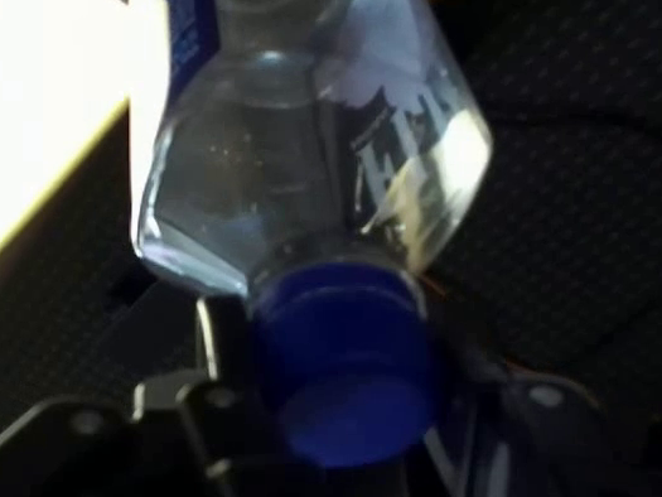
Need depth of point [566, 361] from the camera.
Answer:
1424 millimetres.
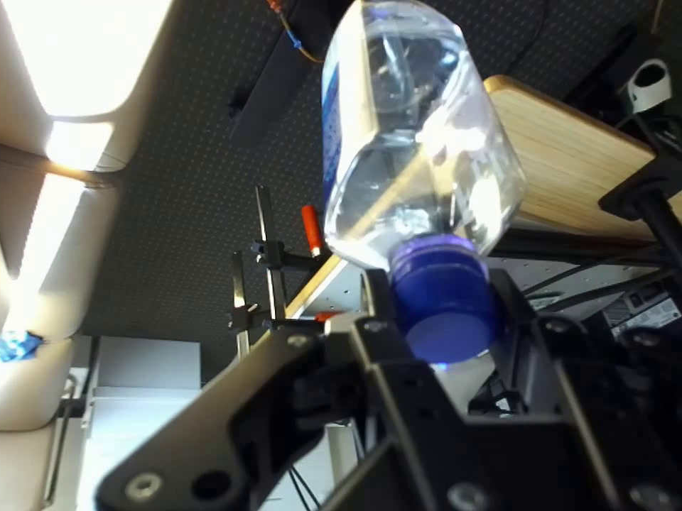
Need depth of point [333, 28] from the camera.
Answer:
1089 millimetres.
